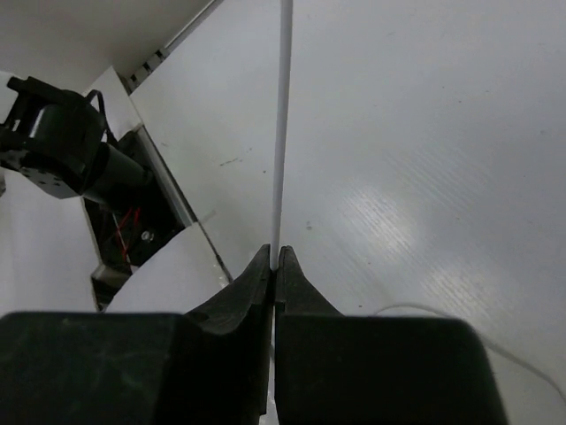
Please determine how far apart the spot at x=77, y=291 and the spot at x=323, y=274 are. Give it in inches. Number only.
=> 11.9
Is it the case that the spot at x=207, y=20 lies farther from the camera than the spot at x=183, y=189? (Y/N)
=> Y.
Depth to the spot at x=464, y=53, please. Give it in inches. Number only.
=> 11.6
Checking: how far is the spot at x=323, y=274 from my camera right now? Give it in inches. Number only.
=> 10.8
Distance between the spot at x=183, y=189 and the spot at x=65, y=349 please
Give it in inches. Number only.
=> 14.7
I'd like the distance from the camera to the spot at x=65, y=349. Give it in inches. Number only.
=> 1.2
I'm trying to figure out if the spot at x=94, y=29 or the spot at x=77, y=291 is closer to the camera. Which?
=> spot at x=77, y=291
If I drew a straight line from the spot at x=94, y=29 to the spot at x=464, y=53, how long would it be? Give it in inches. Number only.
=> 21.0
